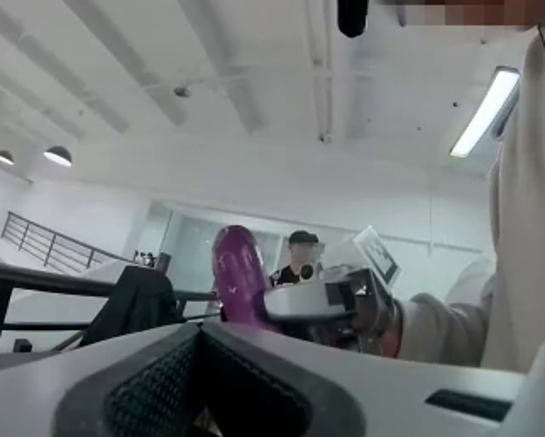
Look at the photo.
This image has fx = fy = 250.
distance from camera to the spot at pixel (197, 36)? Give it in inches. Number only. 88.8
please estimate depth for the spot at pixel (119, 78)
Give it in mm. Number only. 3157
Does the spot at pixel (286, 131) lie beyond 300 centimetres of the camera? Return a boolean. True
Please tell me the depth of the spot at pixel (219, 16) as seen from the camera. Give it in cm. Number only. 221.2
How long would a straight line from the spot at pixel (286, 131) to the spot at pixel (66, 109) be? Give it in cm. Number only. 427.2
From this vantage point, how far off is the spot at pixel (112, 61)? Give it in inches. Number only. 111.0
